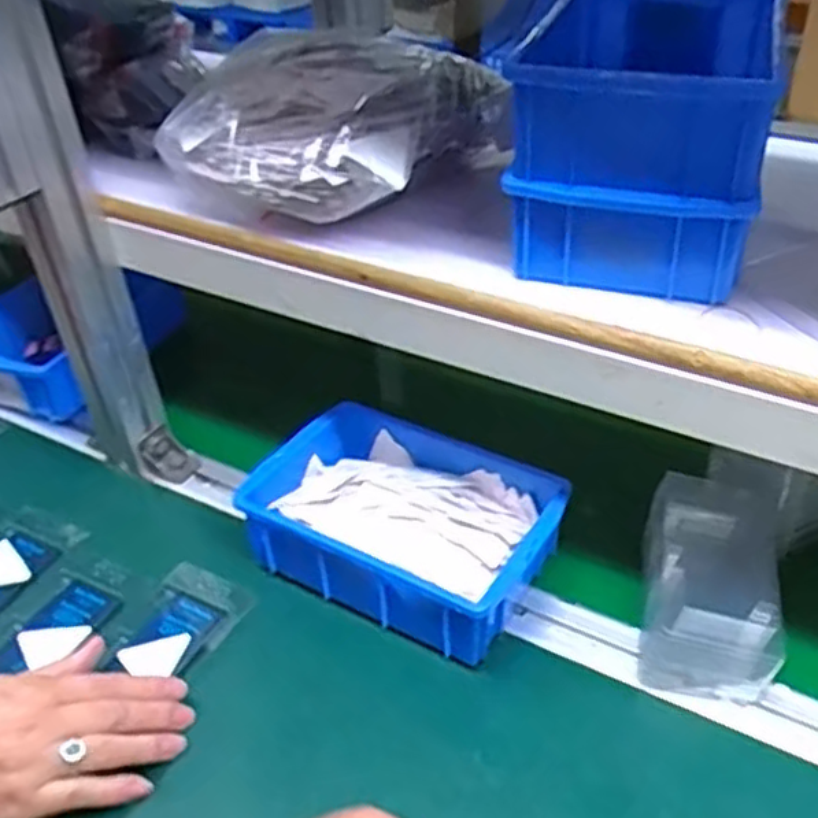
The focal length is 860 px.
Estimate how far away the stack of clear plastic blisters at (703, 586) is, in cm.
56.4
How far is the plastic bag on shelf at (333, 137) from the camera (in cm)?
55.6
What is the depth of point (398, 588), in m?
0.577
